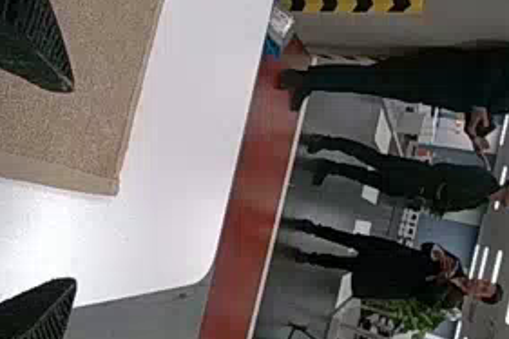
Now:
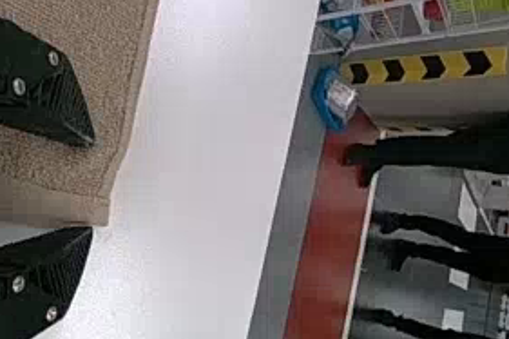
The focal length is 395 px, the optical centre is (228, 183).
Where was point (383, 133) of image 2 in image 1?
[314, 60]
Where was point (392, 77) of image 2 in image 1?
[326, 7]
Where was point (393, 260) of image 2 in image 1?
[316, 176]
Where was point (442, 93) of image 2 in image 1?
[369, 26]
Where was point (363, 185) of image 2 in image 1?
[294, 109]
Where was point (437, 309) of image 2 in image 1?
[350, 219]
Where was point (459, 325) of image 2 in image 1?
[366, 233]
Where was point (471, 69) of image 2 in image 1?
[394, 6]
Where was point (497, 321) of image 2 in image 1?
[397, 230]
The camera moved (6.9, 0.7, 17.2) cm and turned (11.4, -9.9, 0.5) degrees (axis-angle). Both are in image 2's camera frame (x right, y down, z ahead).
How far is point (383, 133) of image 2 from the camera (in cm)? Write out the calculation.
Match in image 1: (314, 60)
Lens distortion: small
Without the rotation = (314, 60) rotated by (-11.4, 9.9, -0.5) degrees = (383, 137)
Disparity in y = 137 − 133 = 4 px, too small to triangulate
Estimated depth ≈ 290.2 cm
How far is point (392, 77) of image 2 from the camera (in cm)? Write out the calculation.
Match in image 1: (326, 7)
Lens distortion: small
Without the rotation = (326, 7) rotated by (-11.4, 9.9, -0.5) degrees = (392, 86)
Disparity in y = 86 − 77 = 9 px, too small to triangulate
Estimated depth ≈ 211.2 cm
